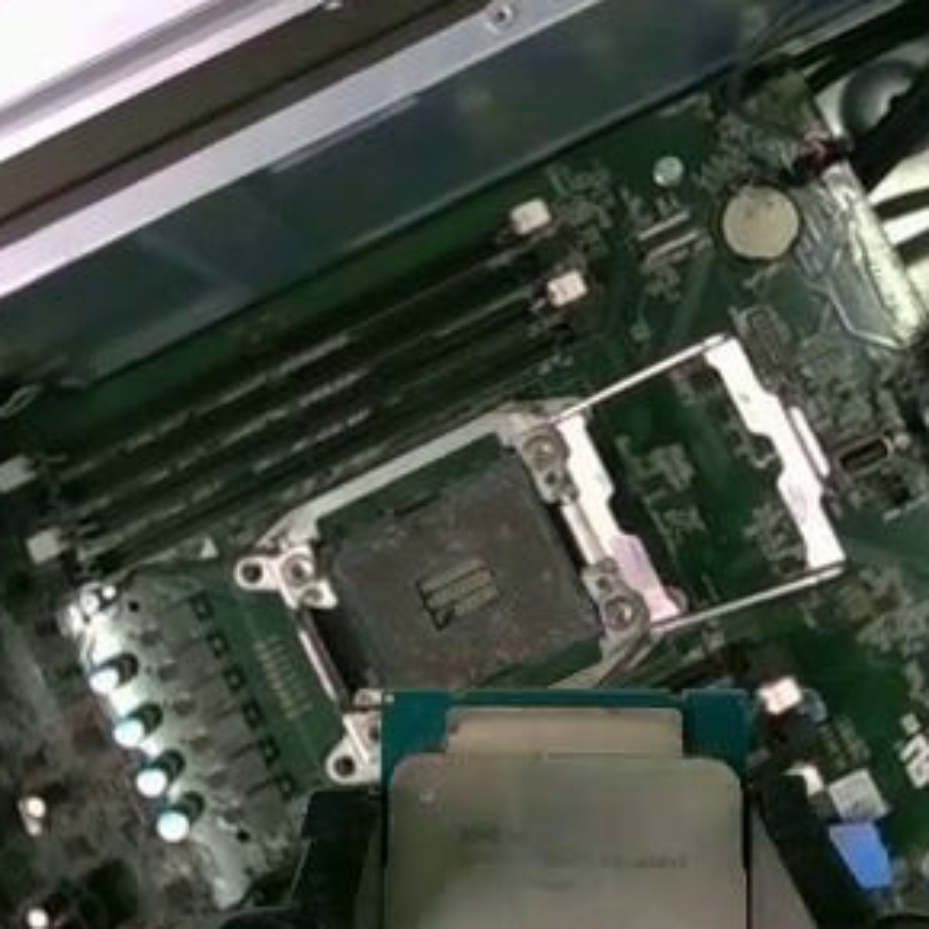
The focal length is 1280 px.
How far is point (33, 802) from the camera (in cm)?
32.9
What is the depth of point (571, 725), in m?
0.157
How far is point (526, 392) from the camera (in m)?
0.335
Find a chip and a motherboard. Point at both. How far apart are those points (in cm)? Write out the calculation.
Chip: pixel (456, 587), depth ≈ 33.0 cm
Motherboard: pixel (619, 424), depth ≈ 33.5 cm
Difference in the image plane ≈ 6.0 cm
Depth difference = 33.5 − 33.0 = 0.5 cm
Total distance = √(difference in the image plane² + depth difference²) = √(6.0² + 0.5²) = 6.0 cm
